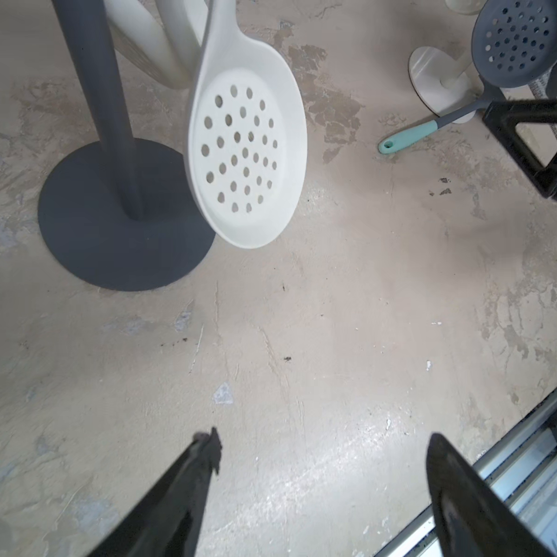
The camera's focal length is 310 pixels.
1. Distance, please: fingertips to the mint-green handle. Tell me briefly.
I'd put it at 40.9 centimeters.
